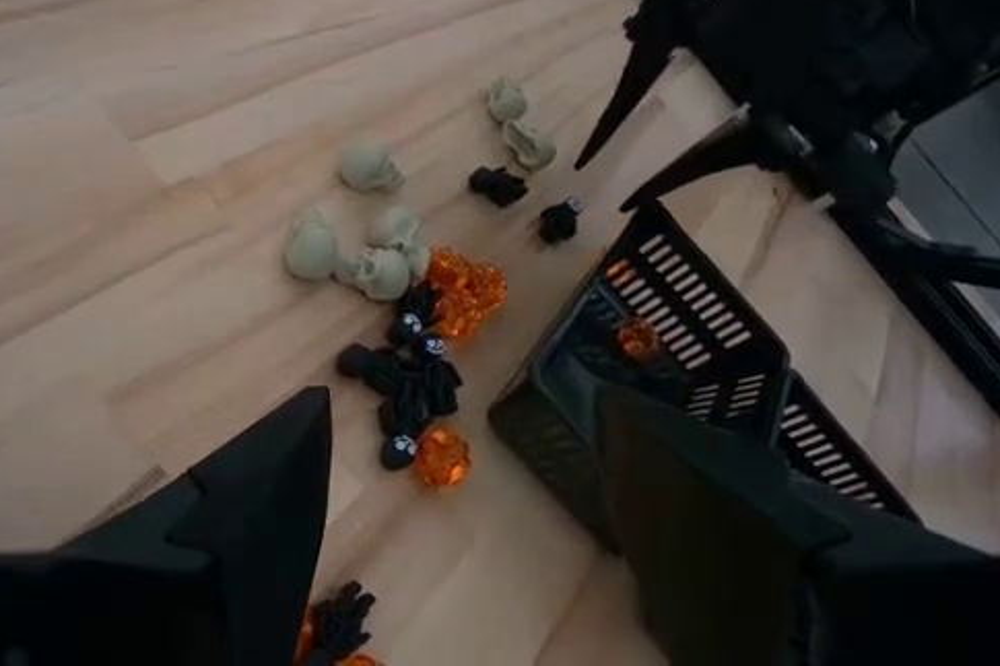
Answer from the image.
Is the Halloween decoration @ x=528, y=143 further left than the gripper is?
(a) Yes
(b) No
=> (b) No
